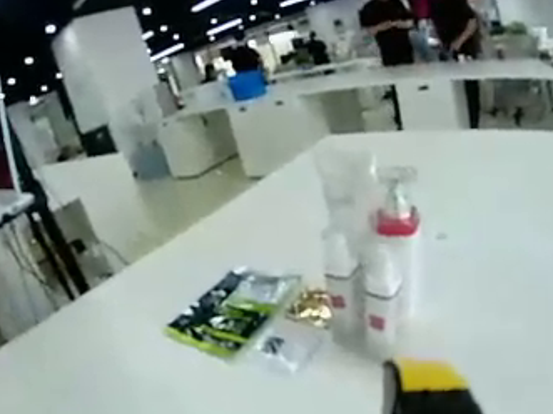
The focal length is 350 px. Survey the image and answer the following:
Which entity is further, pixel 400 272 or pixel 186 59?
pixel 186 59

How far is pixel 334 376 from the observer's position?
0.301 metres

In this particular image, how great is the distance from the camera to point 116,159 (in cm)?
196.0

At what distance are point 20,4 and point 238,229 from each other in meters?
4.170

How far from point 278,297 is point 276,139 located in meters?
2.554

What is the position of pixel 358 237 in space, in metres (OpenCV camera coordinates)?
(0.075, 0.027, 0.309)

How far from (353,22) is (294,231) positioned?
560.7cm

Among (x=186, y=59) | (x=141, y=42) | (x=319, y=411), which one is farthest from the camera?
(x=186, y=59)

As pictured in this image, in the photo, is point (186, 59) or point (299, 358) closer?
point (299, 358)

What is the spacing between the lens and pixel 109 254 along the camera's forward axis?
194.1cm

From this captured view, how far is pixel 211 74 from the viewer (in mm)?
4783

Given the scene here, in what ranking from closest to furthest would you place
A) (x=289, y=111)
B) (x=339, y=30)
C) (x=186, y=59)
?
(x=289, y=111)
(x=186, y=59)
(x=339, y=30)

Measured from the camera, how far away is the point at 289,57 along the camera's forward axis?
17.249 feet

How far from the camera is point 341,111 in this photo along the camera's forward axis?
3119mm

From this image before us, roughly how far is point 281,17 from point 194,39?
1545 mm

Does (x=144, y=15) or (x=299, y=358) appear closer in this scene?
(x=299, y=358)

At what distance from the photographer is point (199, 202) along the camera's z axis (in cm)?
298.3

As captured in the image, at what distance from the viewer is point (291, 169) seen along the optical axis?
3.012 feet

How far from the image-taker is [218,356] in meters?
0.353

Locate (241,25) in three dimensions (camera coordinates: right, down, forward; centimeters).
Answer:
(-41.2, -290.0, 508.0)

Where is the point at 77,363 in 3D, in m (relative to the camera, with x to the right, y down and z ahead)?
(-0.245, 0.207, 0.365)

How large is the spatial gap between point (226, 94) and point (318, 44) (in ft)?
8.914

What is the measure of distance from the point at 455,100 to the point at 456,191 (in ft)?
5.760
